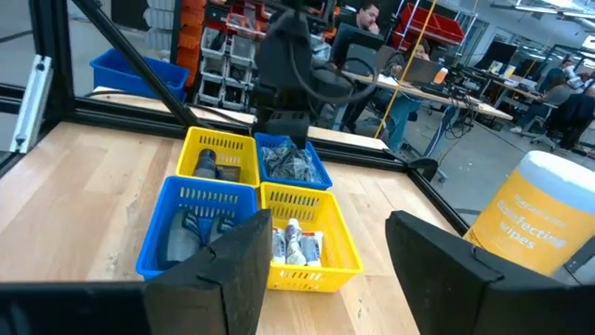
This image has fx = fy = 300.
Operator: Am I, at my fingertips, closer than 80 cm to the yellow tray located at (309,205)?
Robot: Yep.
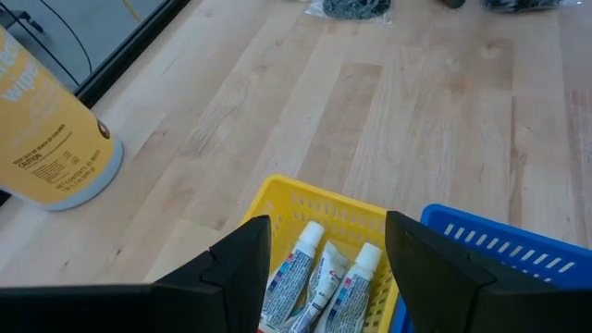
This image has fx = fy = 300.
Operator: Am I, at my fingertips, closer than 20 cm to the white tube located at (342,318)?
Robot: Yep.
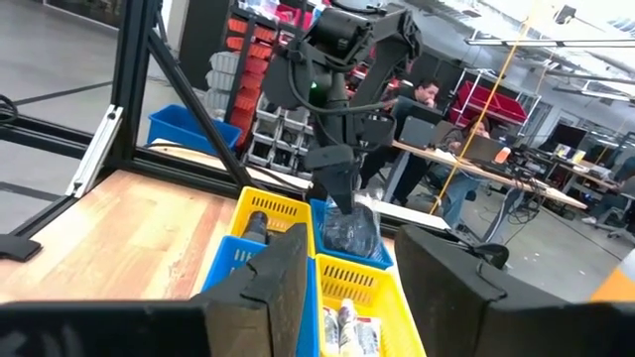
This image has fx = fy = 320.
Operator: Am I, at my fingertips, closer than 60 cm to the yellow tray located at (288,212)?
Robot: Yep.
